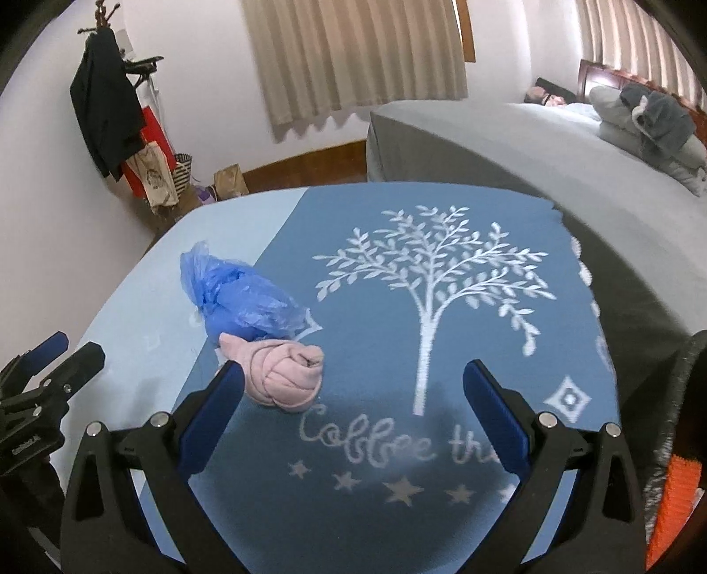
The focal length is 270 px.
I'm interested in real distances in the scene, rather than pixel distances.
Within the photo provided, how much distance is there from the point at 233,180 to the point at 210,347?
73.98 inches

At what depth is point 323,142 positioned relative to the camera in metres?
1.810

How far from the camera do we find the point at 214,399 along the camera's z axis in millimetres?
81

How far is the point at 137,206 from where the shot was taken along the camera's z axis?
1164 millimetres

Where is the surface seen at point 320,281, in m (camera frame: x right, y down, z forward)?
(-0.029, -0.007, 0.225)

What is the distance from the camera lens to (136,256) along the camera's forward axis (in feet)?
3.826

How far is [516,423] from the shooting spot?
0.066 metres

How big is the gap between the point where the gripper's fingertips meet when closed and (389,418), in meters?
0.040

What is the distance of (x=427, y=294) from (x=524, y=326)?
0.248 ft

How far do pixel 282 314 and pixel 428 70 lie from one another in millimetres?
2184

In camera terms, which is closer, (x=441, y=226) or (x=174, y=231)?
(x=441, y=226)

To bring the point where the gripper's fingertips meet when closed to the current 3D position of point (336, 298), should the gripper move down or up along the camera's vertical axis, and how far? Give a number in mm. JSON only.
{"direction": "up", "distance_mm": 30}

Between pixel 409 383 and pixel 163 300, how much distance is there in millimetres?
273

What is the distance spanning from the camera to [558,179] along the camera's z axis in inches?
16.48

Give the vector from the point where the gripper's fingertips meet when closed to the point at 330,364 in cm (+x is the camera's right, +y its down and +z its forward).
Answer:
(-1.7, 1.1, 4.0)

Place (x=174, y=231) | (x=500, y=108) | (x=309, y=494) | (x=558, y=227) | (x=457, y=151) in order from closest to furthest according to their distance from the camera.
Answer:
(x=309, y=494), (x=558, y=227), (x=174, y=231), (x=457, y=151), (x=500, y=108)

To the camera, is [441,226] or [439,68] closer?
[441,226]

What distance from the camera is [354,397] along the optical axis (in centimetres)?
15.0

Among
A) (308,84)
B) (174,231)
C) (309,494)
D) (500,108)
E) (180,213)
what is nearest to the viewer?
(309,494)

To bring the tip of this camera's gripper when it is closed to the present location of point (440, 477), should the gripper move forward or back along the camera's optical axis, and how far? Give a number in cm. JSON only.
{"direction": "back", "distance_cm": 2.1}

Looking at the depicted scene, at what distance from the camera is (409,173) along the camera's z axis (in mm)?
1109

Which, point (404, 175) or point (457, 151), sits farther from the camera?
point (404, 175)

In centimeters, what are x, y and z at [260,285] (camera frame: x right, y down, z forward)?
(-6.8, -0.3, 18.5)

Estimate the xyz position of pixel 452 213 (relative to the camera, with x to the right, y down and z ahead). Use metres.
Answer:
(0.104, -0.081, 0.268)

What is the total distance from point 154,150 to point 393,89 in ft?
5.277

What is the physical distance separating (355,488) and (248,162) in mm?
2125

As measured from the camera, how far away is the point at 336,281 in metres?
0.222
